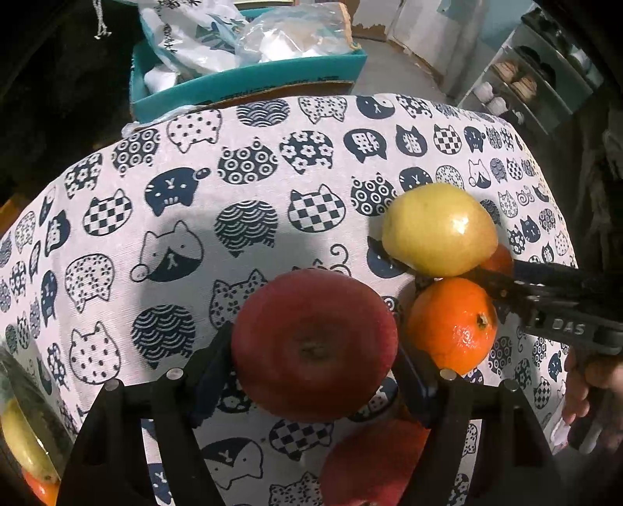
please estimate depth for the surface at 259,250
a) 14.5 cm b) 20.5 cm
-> a
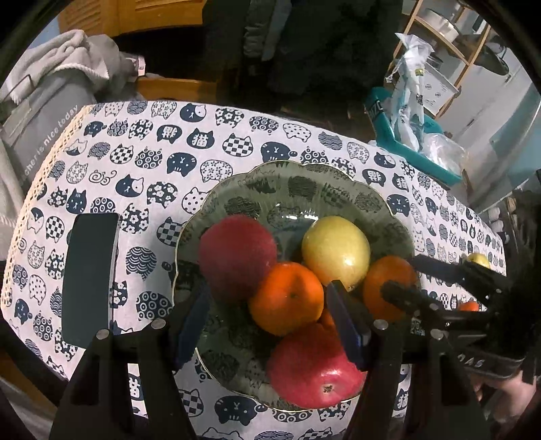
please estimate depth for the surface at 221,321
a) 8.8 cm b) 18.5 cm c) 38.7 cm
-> b
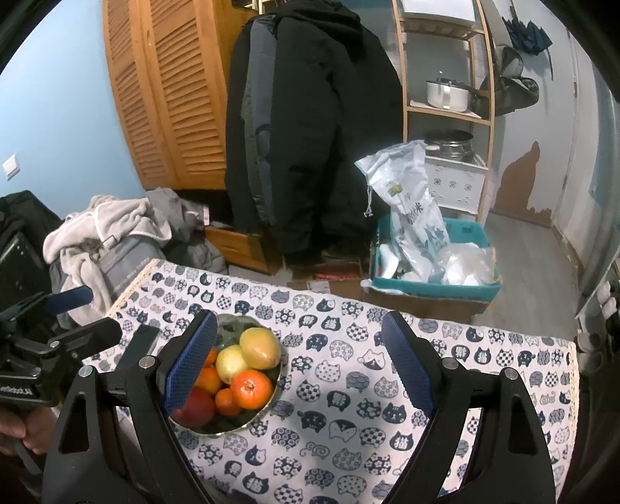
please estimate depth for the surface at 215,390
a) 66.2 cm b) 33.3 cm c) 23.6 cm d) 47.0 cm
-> b
